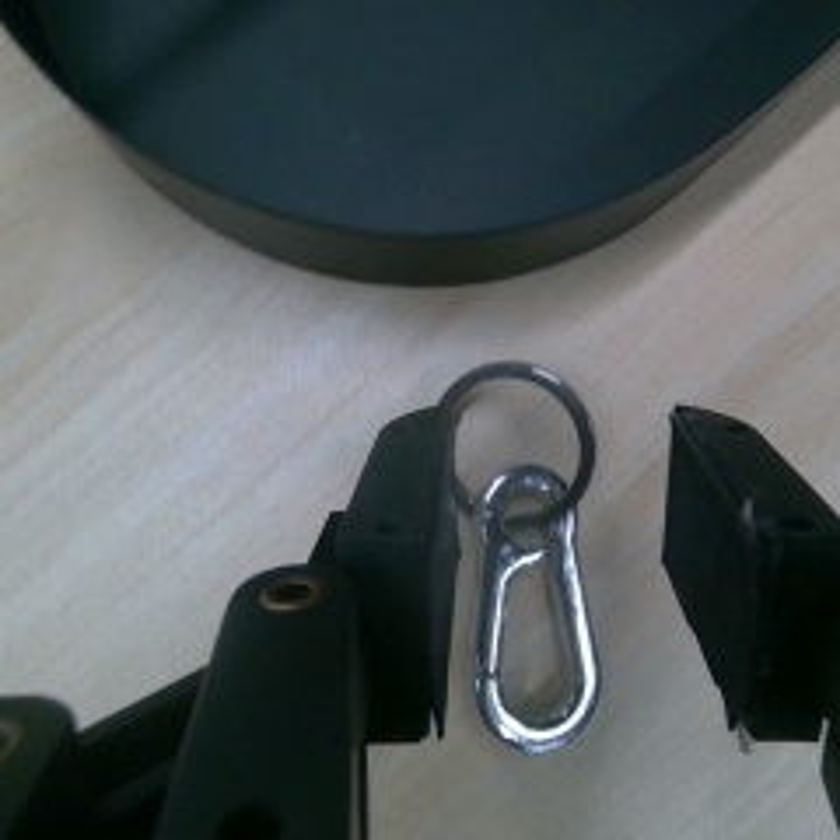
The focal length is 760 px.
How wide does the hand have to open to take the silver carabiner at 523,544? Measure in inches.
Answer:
0.7 inches.
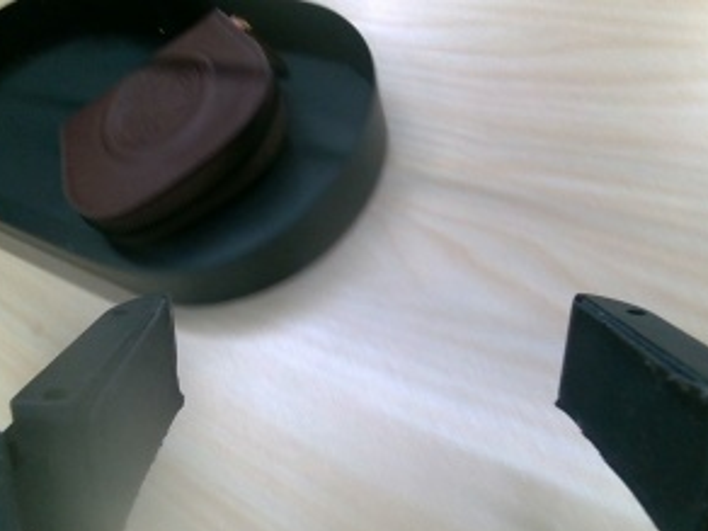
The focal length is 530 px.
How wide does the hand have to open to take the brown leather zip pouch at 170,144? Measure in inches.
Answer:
4.1 inches.
